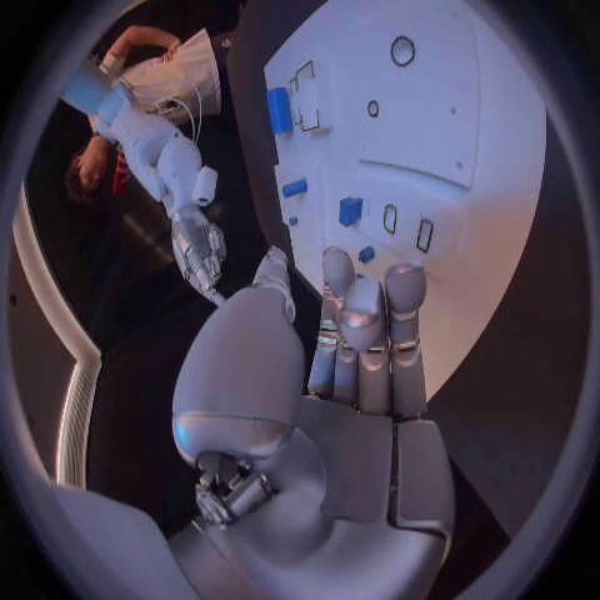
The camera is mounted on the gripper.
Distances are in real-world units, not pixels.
Q: I'm wondering how far pixel (445,321) is from pixel (404,150). Tell me briefly.
A: Somewhere around 126 millimeters.
Q: How far off is pixel (395,196) from whoever took this picture? Tell me briefly.
A: Estimated at 127 millimeters.
Q: distance camera pixel (431,389)
Tell me briefly.
A: Estimated at 163 millimeters.
Q: Pixel (445,321) — depth? Answer in a sentence.
A: The camera is 125 millimeters from pixel (445,321).
Q: Ranking pixel (404,150) and pixel (324,229) by distance from the camera, which comes out farther? Answer in a sentence.
A: Pixel (324,229) is further away.
